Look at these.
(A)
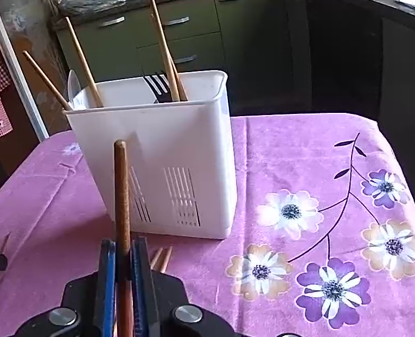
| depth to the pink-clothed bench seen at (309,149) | 17.6 inches |
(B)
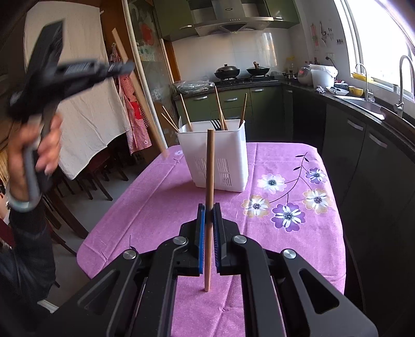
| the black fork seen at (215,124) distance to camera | 13.6 inches |
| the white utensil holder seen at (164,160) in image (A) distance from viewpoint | 11.3 inches |
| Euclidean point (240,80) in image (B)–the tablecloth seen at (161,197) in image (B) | 73.4 inches |
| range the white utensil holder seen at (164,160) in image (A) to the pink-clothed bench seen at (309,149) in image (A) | 9.5 inches |
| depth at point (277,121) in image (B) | 69.0 inches |
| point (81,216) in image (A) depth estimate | 15.6 inches |
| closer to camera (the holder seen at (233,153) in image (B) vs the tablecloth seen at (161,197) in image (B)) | The holder |
